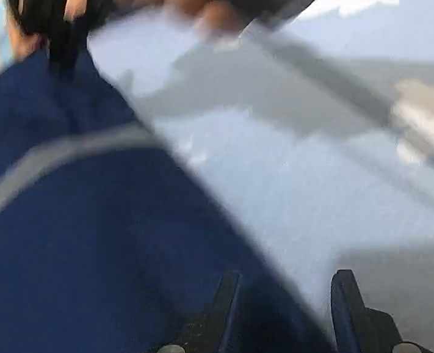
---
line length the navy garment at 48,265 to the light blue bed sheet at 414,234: 17.3 cm.
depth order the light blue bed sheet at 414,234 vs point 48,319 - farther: The light blue bed sheet at 414,234.
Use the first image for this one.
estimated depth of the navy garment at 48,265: 15.6 cm.
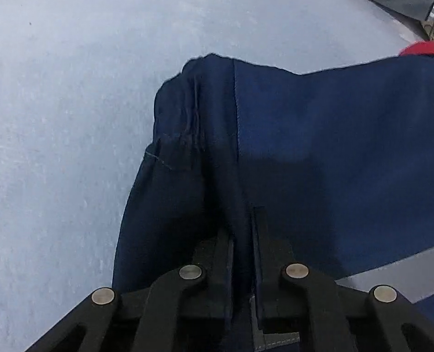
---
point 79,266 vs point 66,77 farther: Point 66,77.
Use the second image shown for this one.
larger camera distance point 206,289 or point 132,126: Point 132,126.
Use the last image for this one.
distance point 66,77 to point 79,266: 11.8 cm.
